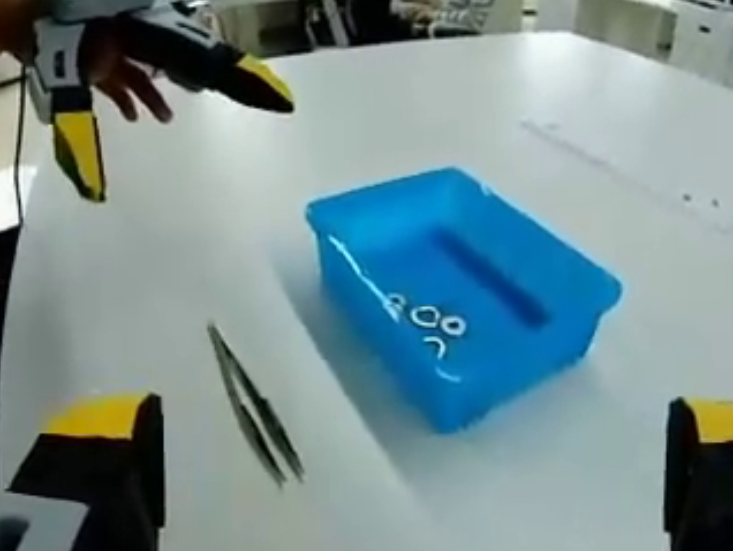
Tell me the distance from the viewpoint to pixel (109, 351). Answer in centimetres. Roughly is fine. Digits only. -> 28
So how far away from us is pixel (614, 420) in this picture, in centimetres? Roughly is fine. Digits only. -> 23
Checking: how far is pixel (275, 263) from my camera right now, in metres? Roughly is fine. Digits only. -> 0.35
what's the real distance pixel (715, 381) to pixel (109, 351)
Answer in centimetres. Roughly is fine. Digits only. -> 37
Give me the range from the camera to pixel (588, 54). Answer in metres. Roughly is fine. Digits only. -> 0.90
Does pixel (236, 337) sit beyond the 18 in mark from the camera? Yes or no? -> no
